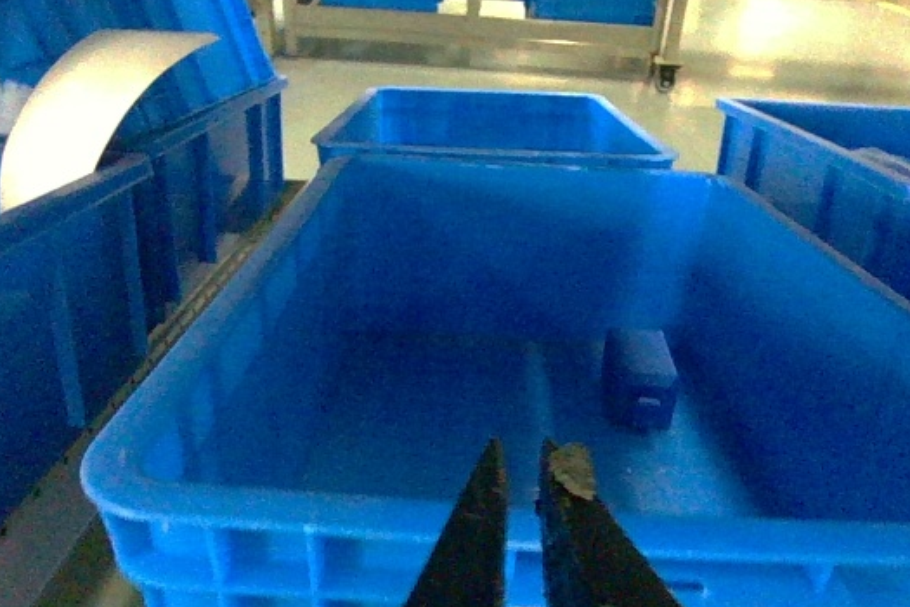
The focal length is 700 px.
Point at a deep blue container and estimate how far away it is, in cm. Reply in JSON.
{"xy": [508, 127], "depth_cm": 96.9}
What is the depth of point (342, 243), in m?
0.520
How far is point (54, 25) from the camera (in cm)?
54.3
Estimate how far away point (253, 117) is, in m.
0.846
